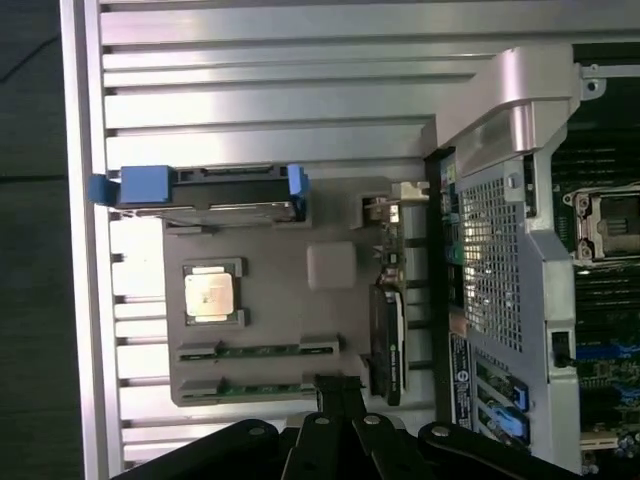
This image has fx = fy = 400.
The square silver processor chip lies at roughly 35.2 centimetres from the camera.
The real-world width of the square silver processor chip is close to 4.3 centimetres.
